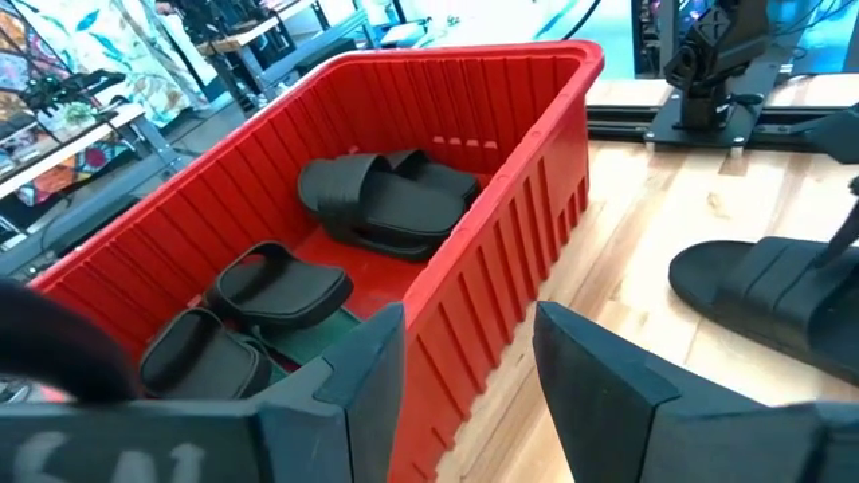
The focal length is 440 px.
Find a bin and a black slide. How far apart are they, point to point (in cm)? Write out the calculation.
Bin: pixel (481, 105), depth ≈ 60.1 cm
Black slide: pixel (380, 212), depth ≈ 59.1 cm
Offset across the image ≈ 20.3 cm
Depth offset = 60.1 - 59.1 = 1.0 cm
Straight-line distance = √(offset across the image² + depth offset²) = √(20.3² + 1.0²) = 20.3 cm
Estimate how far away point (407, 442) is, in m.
0.335
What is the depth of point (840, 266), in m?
0.347
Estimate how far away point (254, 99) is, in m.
3.759
